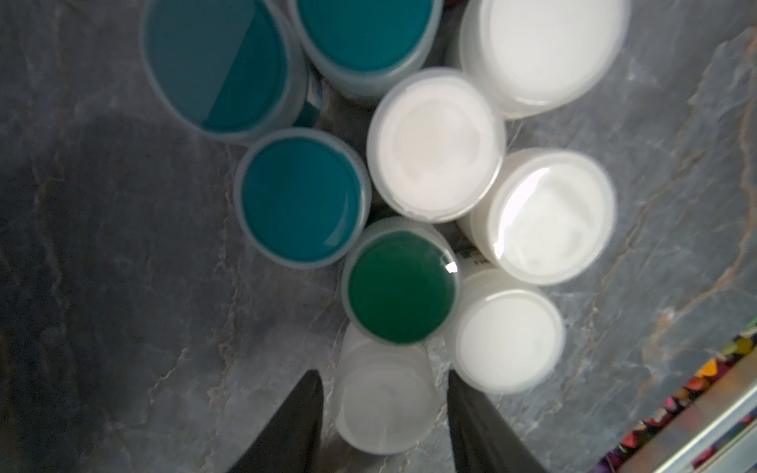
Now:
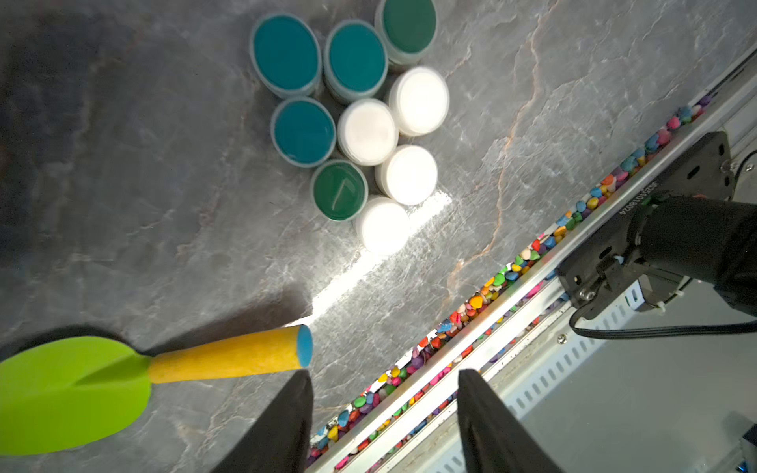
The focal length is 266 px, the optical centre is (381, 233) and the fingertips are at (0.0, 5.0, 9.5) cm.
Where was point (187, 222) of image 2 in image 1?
[207, 358]
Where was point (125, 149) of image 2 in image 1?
[108, 288]
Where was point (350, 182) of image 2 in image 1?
[419, 270]
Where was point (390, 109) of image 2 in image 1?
[468, 76]
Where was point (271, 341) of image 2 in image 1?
out of view
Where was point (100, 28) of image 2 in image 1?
[22, 141]
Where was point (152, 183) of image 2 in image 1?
[151, 321]
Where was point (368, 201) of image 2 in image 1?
[463, 285]
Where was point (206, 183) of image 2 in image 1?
[213, 303]
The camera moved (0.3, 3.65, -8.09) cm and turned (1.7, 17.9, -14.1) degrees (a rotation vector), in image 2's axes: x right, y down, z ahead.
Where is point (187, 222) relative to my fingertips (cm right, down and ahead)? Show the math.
In image 1: (207, 358)
Lens distortion: small
Corrected for the turn = (207, 358) rotated by (-1.7, -17.9, 14.1) degrees = (5, 338)
Disparity in x = 5 − 187 = -182 px
Pixels from centre = 5 − 381 = -376 px
Depth = (focal length × move right − pixels from centre × move ahead) / disparity = (266 × 0.3 − (-376) × (-8.09)) / (-182) = (79.8 − 3041.84) / (-182) = -2962.04 / (-182) = 16.3 cm
Right of the camera = (x − centre x) × depth / focal length = (187 − 381) × 16.3 / 266 = -11.9 cm
Down from the camera = (y − centre y) × depth / focal length = (222 − 233) × 16.3 / 266 = -0.7 cm
Offset = (right, down, depth) − fingertips = (-11.9, -0.7, 16.3) − (0.0, 5.0, 9.5) = (-11.9, -5.7, 6.8) cm
Between the fingers? no
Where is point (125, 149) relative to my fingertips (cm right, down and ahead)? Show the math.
In image 1: (108, 288)
Lens distortion: small
Corrected for the turn = (108, 288) rotated by (-1.7, -17.9, 14.1) degrees = (-170, 208)
Disparity in x = -170 − 125 = -295 px
Pixels from centre = -170 − 381 = -551 px
Depth = (focal length × move right − pixels from centre × move ahead) / disparity = (266 × 0.3 − (-551) × (-8.09)) / (-295) = (79.8 − 4457.59) / (-295) = -4377.79 / (-295) = 14.8 cm
Right of the camera ≈ -14.3 cm
Down from the camera ≈ -4.4 cm
Offset = (right, down, depth) − fingertips = (-14.3, -4.4, 14.8) − (0.0, 5.0, 9.5) = (-14.3, -9.4, 5.3) cm
Between the fingers? no
